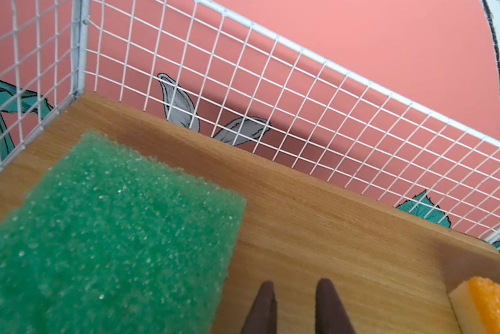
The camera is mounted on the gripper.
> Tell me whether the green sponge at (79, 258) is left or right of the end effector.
left
